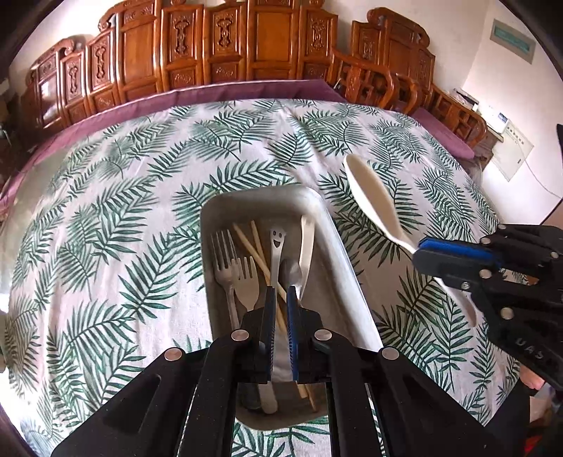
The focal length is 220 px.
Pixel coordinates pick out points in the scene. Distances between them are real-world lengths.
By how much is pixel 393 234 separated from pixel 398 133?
1.666ft

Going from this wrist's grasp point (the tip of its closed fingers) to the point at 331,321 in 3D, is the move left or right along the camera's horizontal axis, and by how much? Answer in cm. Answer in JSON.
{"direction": "right", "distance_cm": 5.1}

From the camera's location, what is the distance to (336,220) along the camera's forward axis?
272 mm

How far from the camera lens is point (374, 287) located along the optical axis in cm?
22.6

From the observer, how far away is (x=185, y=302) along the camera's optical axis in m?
0.197

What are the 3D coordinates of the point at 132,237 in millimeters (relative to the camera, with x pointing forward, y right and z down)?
(229, -189, -2)

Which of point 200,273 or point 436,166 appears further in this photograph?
point 436,166

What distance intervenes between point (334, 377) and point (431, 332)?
22.5 centimetres

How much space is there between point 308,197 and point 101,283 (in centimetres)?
26.5

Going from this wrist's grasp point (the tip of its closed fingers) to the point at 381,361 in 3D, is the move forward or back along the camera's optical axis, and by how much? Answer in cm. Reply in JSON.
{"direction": "back", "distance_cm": 6.8}

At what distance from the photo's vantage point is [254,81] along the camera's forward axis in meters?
0.858

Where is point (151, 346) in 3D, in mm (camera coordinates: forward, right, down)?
(167, -127, 106)

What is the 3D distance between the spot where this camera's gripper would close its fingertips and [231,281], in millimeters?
89

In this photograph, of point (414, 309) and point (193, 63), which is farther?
point (193, 63)

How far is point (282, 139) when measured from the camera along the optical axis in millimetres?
366

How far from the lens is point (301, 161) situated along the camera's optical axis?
33.4 centimetres

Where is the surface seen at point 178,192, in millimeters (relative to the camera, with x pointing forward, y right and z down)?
(274, -144, -66)

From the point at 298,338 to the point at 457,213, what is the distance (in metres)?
0.426

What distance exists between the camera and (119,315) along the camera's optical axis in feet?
0.577

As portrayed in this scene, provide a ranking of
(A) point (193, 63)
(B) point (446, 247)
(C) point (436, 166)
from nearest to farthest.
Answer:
(B) point (446, 247), (C) point (436, 166), (A) point (193, 63)

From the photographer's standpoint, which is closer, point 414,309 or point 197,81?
point 414,309

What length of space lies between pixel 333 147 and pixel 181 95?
0.819m

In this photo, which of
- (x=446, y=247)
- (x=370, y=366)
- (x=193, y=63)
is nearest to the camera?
(x=370, y=366)

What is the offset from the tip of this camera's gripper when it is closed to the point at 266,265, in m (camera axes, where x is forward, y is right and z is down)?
(0.090, -0.014, -0.008)

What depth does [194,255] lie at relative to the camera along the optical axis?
0.226 m

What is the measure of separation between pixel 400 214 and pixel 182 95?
3.196ft

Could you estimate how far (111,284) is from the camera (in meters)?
0.192
